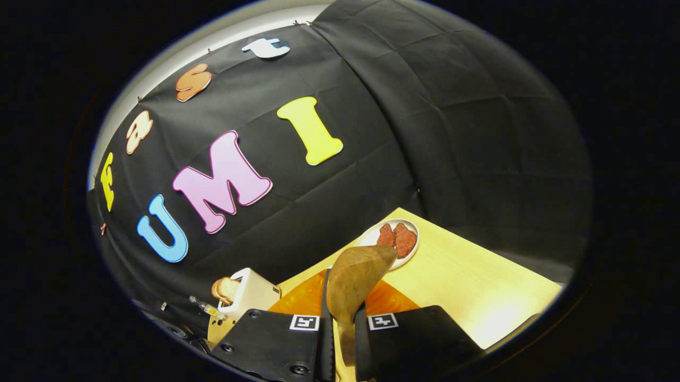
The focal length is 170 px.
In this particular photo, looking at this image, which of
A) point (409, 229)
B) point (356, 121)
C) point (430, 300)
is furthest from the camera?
point (356, 121)

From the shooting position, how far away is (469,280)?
0.745 feet

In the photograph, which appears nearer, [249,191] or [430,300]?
[430,300]

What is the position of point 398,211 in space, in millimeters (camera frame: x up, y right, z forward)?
(-66, 212, 601)

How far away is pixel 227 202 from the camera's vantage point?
1.721 feet

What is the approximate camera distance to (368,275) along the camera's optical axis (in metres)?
0.075

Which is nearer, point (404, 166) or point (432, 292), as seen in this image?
point (432, 292)

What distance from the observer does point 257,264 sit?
1.934ft

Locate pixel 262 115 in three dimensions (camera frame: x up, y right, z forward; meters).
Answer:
(0.347, -0.299, 0.533)

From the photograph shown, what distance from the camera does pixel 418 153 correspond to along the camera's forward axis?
0.711m

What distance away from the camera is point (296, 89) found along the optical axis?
56.2cm

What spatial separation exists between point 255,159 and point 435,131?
0.723 m

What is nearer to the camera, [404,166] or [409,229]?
[409,229]

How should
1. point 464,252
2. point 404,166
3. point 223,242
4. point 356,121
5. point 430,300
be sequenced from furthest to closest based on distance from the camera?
point 404,166 → point 356,121 → point 223,242 → point 464,252 → point 430,300

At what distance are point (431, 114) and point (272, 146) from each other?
0.647 m

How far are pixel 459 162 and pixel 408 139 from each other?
266 mm

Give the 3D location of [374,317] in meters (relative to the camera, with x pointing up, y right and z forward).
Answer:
(-0.067, 0.017, 0.061)

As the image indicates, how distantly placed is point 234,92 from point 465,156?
1004mm

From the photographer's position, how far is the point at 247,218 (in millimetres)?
561

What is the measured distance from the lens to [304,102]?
1.907 feet

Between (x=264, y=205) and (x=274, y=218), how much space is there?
0.224 ft

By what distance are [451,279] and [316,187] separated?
55.9 centimetres

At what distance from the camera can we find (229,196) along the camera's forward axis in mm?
526
